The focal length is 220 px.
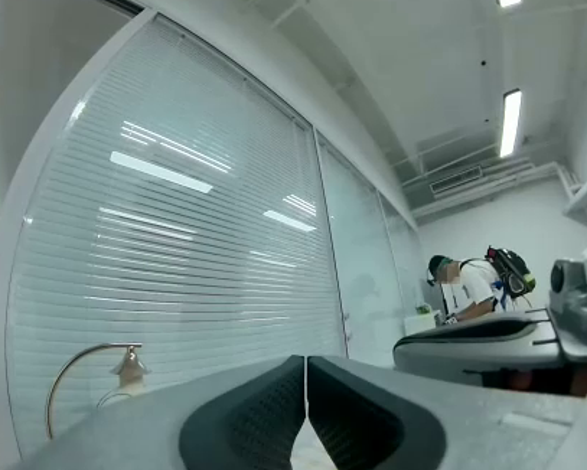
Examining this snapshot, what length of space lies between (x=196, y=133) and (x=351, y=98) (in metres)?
2.34

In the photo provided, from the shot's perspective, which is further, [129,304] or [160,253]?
[160,253]

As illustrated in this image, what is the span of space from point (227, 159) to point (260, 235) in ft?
0.97

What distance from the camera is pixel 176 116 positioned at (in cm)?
62.2

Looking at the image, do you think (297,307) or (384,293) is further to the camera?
(384,293)

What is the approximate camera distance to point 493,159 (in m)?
2.80

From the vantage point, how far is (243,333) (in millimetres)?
566

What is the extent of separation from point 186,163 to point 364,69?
7.200 ft

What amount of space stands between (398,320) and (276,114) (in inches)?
67.35

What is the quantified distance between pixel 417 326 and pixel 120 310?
1.90 meters

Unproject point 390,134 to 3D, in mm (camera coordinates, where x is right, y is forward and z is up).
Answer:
(1368, 2846, 1467)

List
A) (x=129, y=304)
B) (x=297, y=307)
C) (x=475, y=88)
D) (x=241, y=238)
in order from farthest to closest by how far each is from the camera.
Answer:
(x=475, y=88) > (x=297, y=307) > (x=241, y=238) > (x=129, y=304)

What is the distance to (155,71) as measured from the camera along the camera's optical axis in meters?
0.59

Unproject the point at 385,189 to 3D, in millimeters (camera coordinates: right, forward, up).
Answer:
(1122, 2520, 571)

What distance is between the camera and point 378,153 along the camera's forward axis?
113.04 inches

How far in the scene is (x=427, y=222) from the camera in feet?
12.56

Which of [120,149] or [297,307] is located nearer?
[120,149]

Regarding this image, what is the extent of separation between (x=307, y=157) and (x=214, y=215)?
782mm

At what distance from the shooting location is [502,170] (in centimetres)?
271.6

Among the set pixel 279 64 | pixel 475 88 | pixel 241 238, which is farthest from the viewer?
pixel 475 88

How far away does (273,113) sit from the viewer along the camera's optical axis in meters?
1.10

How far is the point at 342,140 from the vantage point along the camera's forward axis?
1.83 metres

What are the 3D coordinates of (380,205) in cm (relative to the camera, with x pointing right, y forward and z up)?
(87.6, 211.5, 31.1)
